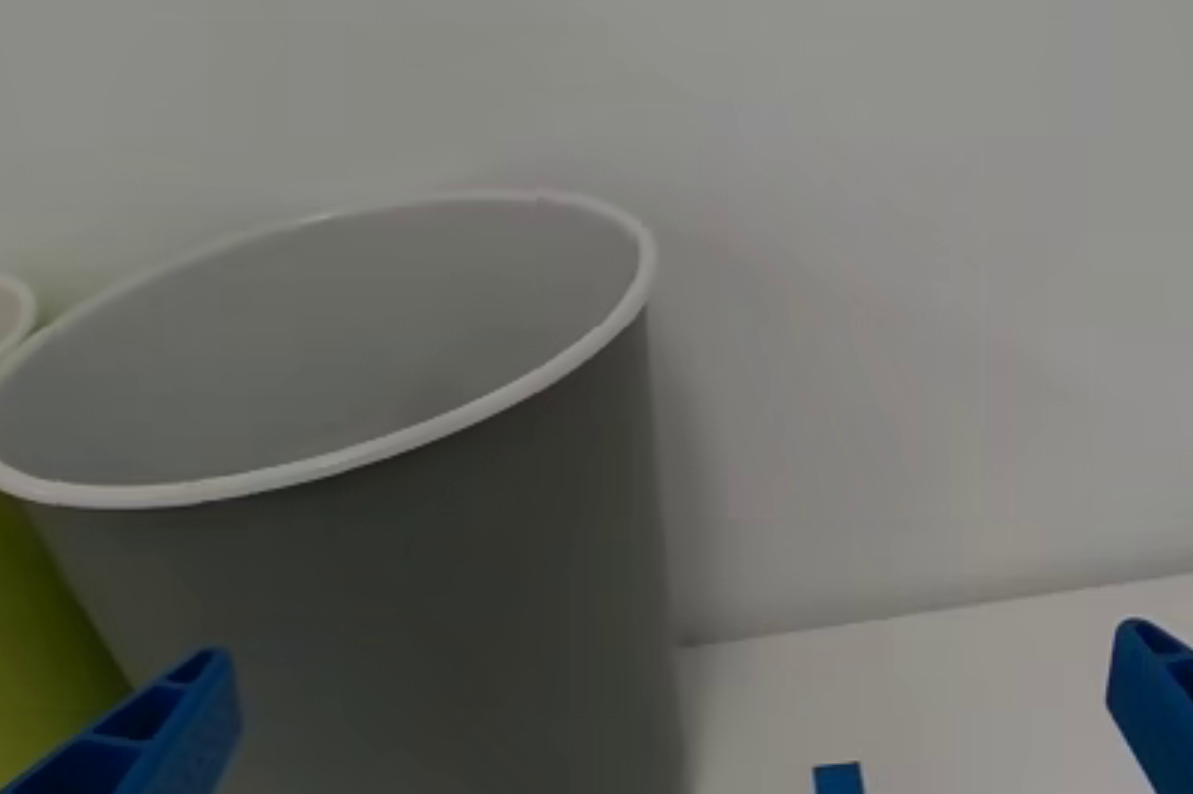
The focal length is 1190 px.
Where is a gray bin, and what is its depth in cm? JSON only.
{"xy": [424, 516], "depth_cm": 28.9}
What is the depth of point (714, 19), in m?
0.43
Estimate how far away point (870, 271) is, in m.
0.47
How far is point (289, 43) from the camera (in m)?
0.43
